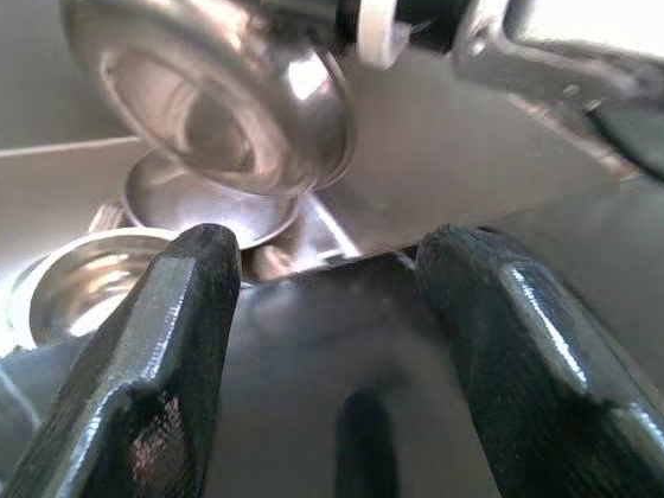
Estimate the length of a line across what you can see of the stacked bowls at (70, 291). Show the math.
True span ~ 12.9 cm
Opposite edges: (13, 340), (148, 227)
Apparent span = sqrt((148 - 13)**2 + (340 - 227)**2) = 176 px
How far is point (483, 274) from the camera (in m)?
0.076
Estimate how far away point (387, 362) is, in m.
0.122
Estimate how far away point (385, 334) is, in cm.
12.9
